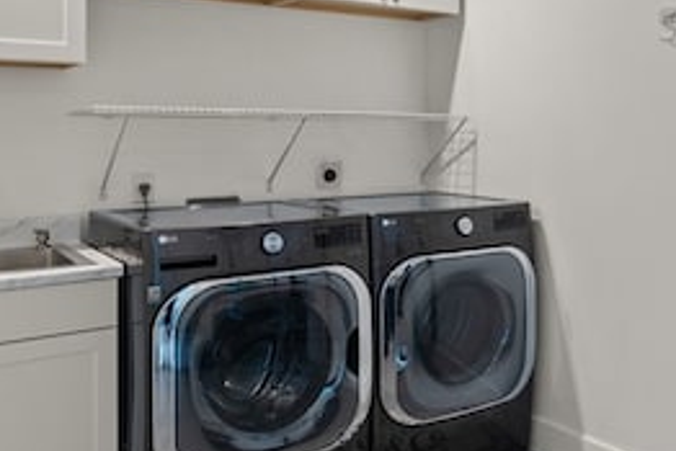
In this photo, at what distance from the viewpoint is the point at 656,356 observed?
2.80 meters

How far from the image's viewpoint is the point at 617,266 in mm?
2923

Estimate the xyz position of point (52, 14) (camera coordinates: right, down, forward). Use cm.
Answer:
(-89, -69, 284)

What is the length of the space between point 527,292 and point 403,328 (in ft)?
1.87

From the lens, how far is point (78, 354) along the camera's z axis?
269 cm

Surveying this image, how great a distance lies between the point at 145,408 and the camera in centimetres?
263

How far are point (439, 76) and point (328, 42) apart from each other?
1.79ft

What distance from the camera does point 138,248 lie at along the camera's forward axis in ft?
8.77

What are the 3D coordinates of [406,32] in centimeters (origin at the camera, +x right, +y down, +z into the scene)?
(32, -92, 387)

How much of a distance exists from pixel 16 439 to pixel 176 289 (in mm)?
580

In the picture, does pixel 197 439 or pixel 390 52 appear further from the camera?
pixel 390 52

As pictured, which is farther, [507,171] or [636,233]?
[507,171]

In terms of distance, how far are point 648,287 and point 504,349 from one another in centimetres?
66

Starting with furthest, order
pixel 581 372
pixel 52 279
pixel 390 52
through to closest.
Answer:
pixel 390 52
pixel 581 372
pixel 52 279

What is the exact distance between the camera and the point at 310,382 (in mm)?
2857

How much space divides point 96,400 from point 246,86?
4.55 feet

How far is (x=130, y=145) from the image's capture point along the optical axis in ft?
11.0

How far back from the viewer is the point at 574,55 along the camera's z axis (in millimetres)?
3031

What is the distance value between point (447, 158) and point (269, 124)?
2.70 ft

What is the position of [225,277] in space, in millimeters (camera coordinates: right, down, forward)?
(-317, 145, 2656)

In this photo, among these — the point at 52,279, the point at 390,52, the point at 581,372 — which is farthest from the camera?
the point at 390,52

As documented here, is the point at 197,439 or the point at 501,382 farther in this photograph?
the point at 501,382

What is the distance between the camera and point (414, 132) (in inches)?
154
